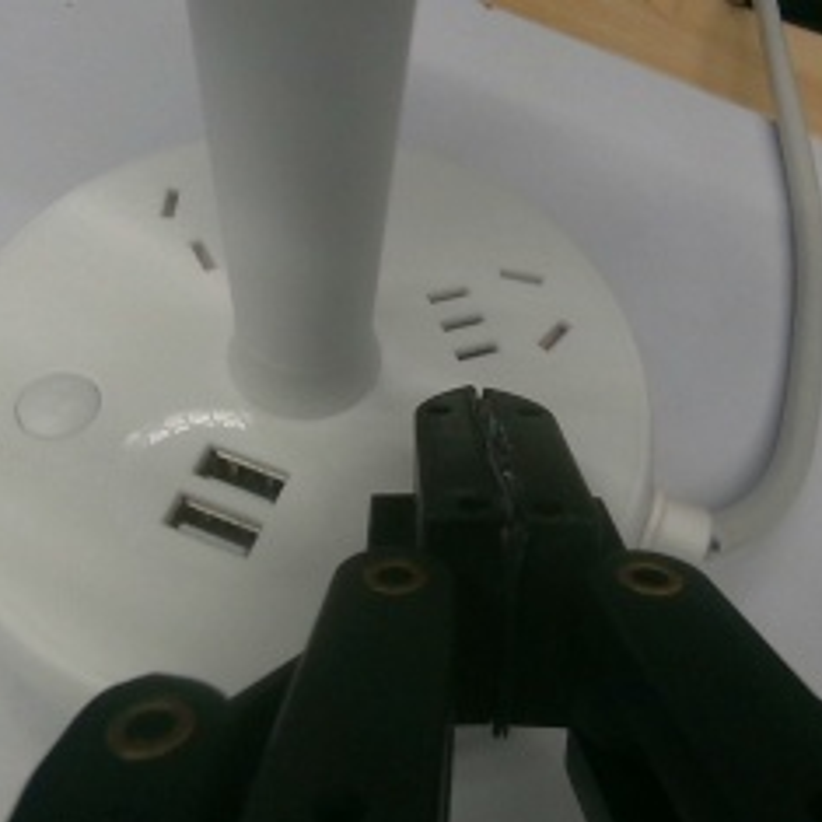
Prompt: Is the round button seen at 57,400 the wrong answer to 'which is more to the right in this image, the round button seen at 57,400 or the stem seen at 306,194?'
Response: yes

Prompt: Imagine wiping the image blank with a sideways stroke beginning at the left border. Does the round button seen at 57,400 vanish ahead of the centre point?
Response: yes

